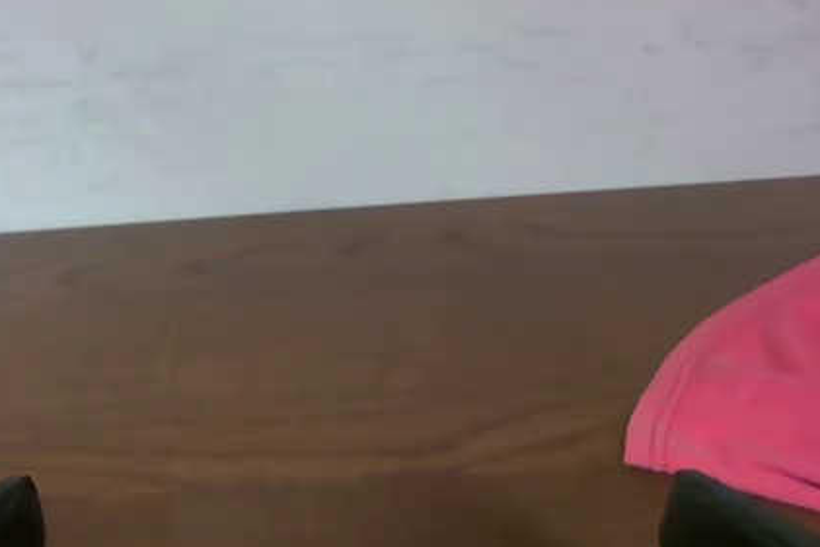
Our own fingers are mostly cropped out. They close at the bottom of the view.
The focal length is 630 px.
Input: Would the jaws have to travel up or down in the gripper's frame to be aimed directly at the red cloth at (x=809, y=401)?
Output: Down.
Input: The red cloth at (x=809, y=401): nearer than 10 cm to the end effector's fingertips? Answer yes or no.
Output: No.
